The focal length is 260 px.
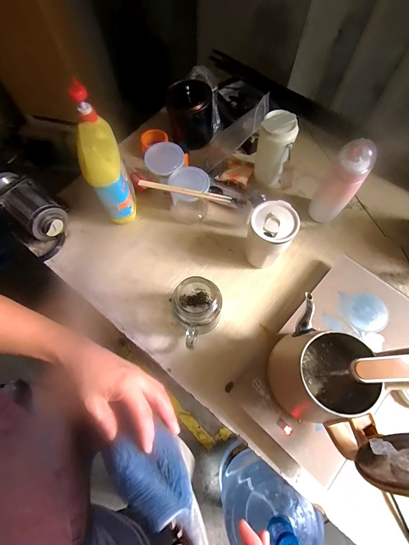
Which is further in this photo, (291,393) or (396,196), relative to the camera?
(396,196)

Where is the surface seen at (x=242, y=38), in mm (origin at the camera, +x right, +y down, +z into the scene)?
(104, -646, 730)

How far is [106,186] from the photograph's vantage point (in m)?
0.504

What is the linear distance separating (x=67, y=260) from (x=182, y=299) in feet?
0.959

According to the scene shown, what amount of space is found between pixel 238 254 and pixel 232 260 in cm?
2.0

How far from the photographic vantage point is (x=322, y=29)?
0.769 meters

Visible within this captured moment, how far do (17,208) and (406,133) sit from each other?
1.136m

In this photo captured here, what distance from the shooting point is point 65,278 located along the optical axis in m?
0.593

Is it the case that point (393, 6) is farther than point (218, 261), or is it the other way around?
point (393, 6)

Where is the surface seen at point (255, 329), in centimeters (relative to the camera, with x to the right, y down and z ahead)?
(10.4, 11.6, 54.3)

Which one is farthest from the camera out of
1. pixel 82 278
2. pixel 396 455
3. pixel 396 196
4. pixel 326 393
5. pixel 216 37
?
pixel 216 37

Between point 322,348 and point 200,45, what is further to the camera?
point 200,45

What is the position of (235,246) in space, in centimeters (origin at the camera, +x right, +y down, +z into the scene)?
(7.3, -6.1, 62.1)

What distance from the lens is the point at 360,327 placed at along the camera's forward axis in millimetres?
500

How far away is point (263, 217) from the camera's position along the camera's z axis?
18.97 inches

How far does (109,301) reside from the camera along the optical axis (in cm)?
56.8

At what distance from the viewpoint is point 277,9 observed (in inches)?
25.64

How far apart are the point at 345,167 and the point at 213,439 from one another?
1.088 metres

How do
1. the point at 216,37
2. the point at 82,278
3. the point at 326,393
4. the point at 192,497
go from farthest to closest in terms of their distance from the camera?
1. the point at 216,37
2. the point at 82,278
3. the point at 326,393
4. the point at 192,497

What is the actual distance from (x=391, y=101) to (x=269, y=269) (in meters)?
0.737

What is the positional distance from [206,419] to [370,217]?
98.3 centimetres

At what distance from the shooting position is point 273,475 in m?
0.741

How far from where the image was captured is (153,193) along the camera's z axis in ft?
2.149
